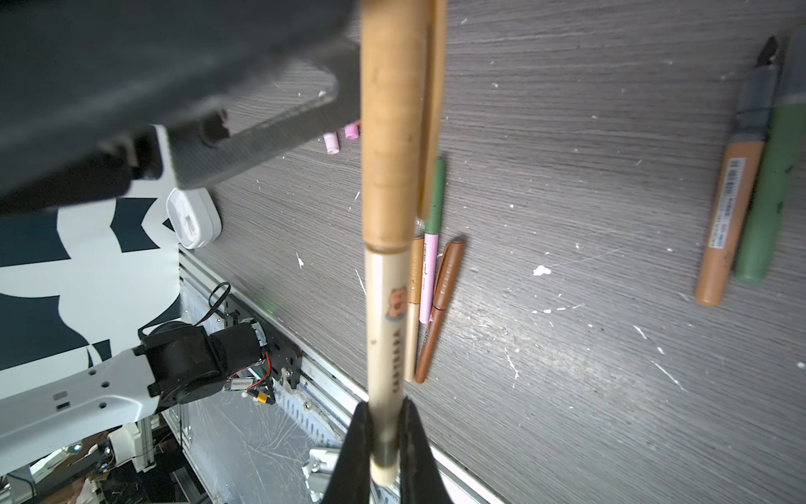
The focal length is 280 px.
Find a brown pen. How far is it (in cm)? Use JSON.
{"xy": [454, 250], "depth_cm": 23.3}
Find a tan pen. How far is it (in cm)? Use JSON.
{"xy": [401, 32], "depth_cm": 5.1}
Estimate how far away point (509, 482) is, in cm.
24.4
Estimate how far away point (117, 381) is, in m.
0.291
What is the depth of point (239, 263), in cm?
46.9
